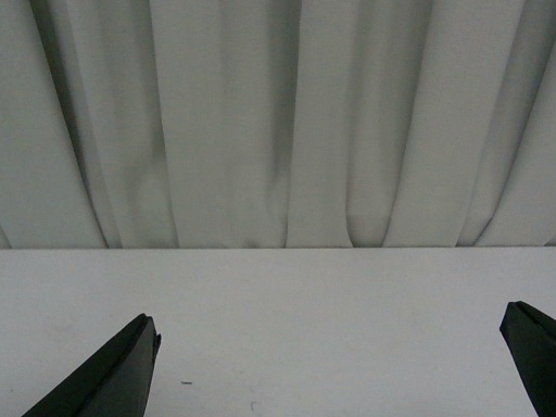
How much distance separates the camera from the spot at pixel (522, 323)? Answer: 9.2 centimetres
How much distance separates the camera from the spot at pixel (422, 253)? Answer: 55.1 centimetres
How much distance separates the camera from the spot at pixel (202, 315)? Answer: 46.4 centimetres
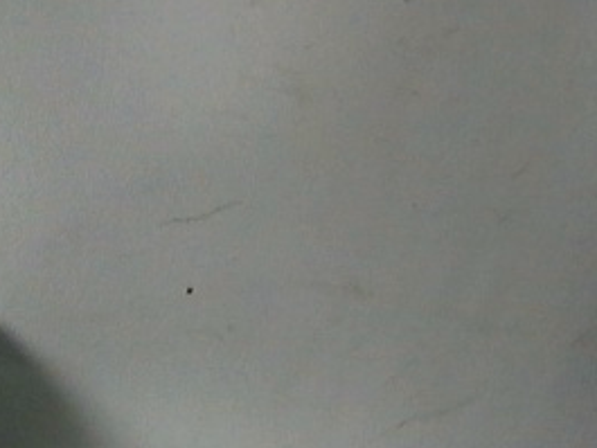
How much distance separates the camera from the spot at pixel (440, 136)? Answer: 10.1 centimetres
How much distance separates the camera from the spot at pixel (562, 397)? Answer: 10.6 centimetres
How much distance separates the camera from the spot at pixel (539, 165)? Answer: 10.3 centimetres
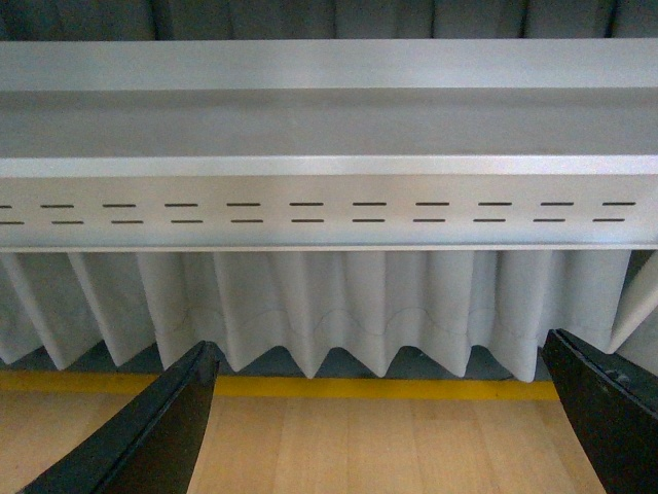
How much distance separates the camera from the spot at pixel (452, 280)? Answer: 70.0 centimetres
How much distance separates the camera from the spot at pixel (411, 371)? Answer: 87.0 centimetres
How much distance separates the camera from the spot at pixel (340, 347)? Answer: 79.1 centimetres
